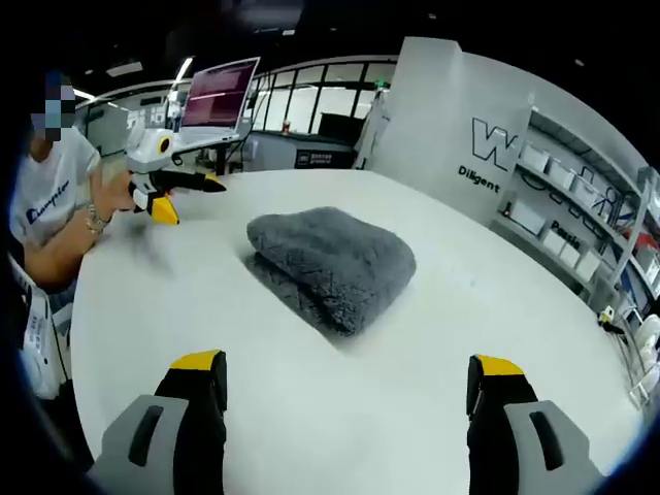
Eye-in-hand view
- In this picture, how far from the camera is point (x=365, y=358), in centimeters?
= 20.2
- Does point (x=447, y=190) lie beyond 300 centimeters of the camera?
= no
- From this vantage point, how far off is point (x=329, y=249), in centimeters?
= 25.0
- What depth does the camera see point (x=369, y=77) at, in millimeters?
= 2727
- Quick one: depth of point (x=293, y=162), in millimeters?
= 2047
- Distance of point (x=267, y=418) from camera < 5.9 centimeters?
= no
